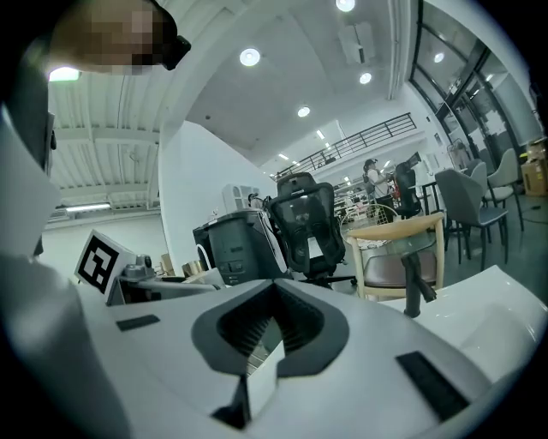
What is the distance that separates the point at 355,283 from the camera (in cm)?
111.9

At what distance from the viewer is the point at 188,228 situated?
1.148m

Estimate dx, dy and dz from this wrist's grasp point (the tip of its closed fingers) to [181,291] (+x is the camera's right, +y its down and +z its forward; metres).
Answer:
(-0.097, 0.030, 0.009)

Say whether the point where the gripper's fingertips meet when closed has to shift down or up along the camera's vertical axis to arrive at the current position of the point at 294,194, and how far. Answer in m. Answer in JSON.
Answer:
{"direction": "up", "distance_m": 0.216}

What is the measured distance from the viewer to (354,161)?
4571mm

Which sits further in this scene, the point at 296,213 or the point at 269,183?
the point at 269,183

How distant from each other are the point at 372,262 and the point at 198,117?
246.22 inches

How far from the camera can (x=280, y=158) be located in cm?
657.7

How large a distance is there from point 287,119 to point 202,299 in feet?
21.384

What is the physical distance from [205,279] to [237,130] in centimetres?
639.4

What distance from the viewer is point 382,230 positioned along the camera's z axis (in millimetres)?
369

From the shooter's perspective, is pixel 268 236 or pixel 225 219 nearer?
pixel 225 219

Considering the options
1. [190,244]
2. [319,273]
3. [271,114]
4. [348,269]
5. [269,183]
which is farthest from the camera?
[271,114]

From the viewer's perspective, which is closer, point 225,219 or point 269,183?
point 225,219

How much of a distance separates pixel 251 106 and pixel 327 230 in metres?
5.443

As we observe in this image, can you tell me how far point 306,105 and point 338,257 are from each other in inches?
235.91

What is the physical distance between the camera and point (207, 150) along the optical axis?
2.679 meters

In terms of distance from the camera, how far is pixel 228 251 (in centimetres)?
116.9

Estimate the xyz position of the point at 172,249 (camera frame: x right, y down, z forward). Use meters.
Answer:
(-0.929, 0.296, 1.002)

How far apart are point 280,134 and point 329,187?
6.098 metres

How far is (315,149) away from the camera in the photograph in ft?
18.651

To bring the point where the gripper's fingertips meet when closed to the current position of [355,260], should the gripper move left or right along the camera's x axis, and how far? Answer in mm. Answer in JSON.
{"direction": "right", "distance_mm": 378}

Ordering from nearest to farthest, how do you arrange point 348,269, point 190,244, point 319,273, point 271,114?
point 319,273
point 190,244
point 348,269
point 271,114

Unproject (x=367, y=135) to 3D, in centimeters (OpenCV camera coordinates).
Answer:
(400.0, -343.3, 422.5)

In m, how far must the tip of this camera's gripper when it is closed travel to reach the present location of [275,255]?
1.311

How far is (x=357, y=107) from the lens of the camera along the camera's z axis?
13.106 ft

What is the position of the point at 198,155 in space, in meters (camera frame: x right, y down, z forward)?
(-1.635, -1.339, 2.441)
